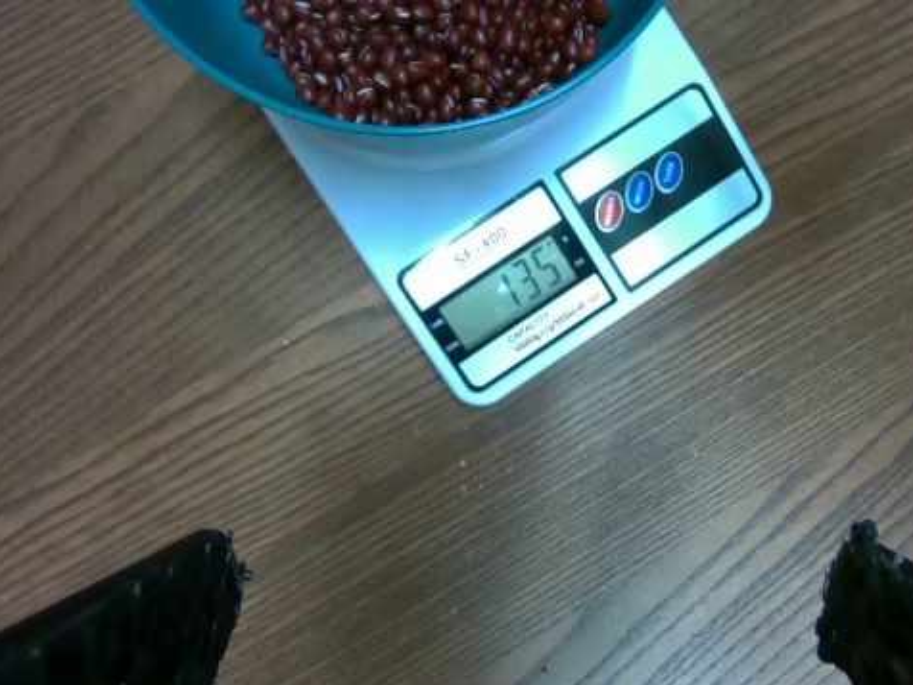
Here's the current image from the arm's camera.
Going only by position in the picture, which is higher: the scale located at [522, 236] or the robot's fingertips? The scale located at [522, 236] is higher in the picture.
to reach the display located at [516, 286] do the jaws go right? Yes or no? no
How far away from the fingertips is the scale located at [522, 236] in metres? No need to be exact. Estimated at 0.17 m.
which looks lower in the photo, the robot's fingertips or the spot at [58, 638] In the photo, the spot at [58, 638] appears lower than the robot's fingertips.
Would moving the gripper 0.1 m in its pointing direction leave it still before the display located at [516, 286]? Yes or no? yes
